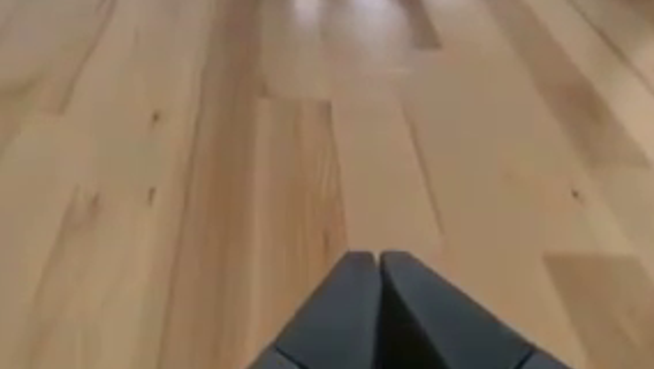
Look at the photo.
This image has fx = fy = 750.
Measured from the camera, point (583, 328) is 31.2cm away.
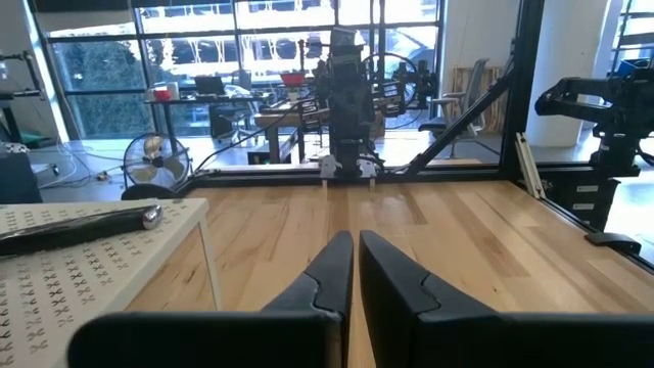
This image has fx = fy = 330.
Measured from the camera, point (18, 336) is 16.1cm away.
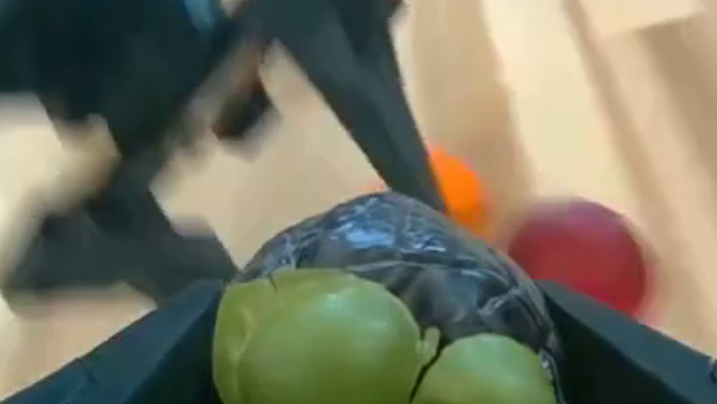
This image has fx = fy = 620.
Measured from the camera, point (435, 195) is 16.8cm away.
